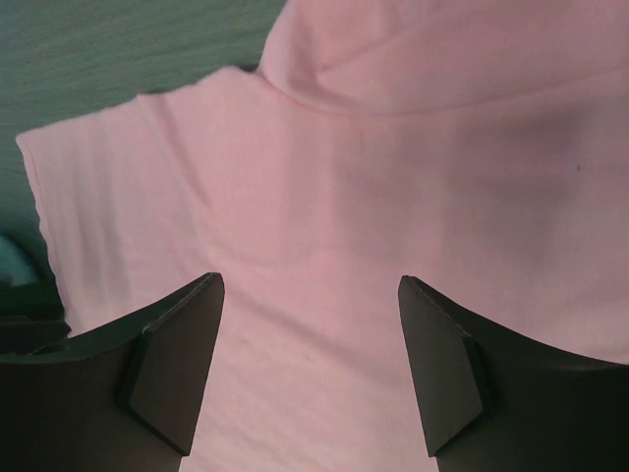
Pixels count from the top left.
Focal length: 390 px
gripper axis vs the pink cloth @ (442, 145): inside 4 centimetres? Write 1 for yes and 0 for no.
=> 0
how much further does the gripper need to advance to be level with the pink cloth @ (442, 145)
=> ~5.8 centimetres
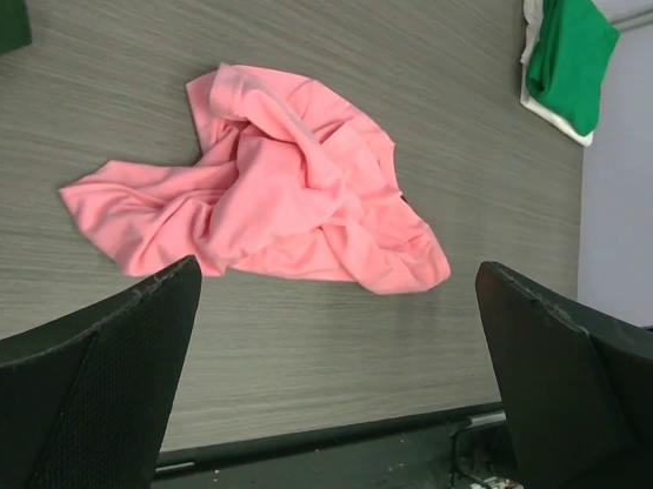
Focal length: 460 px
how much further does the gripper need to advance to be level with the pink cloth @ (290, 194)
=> ~16.8 centimetres
